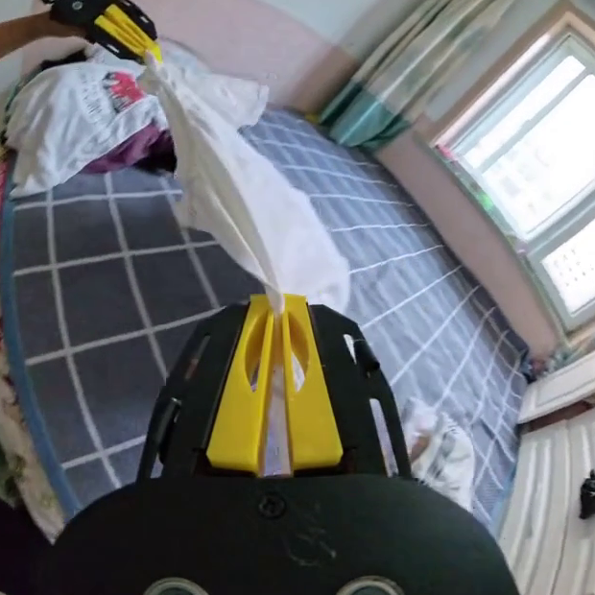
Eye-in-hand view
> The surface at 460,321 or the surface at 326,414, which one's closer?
surface at 326,414
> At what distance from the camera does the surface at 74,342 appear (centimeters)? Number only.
39.9
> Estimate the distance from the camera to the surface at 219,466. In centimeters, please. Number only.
5.7
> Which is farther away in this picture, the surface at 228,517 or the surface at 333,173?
surface at 333,173
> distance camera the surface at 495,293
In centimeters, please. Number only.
155.4
